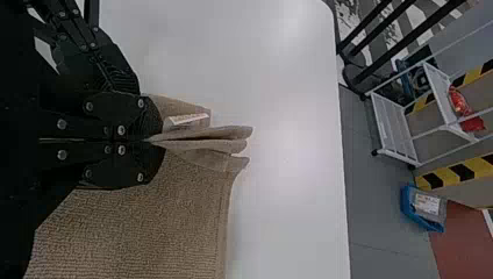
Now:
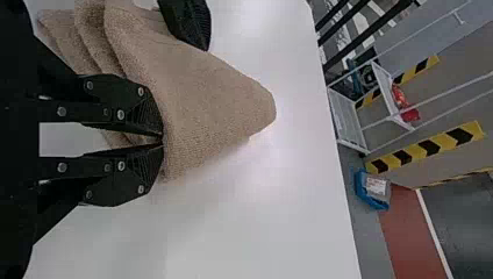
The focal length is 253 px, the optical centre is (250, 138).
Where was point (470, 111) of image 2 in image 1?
out of view
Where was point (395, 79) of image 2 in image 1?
[455, 81]
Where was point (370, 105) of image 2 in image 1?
[422, 111]
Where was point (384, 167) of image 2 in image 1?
[438, 183]
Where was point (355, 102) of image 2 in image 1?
[404, 108]
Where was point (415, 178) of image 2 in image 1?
[478, 197]
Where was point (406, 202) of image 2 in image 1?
[468, 224]
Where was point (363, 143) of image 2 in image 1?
[413, 154]
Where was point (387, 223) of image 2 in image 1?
[441, 247]
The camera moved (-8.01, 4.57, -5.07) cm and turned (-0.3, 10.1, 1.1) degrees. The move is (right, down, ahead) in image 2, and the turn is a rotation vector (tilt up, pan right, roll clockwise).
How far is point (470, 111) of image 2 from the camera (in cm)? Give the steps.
Match in image 1: out of view, so can't triangulate
Depth by eye ≈ 161.6 cm
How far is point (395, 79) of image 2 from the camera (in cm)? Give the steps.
Match in image 1: (455, 81)
Lens distortion: small
With the camera's turn undone = (455, 81) rotated by (0.3, -10.1, -1.1) degrees = (389, 83)
Disparity in x = 389 - 395 = -6 px, too small to triangulate
Depth by eye ≈ 215.3 cm
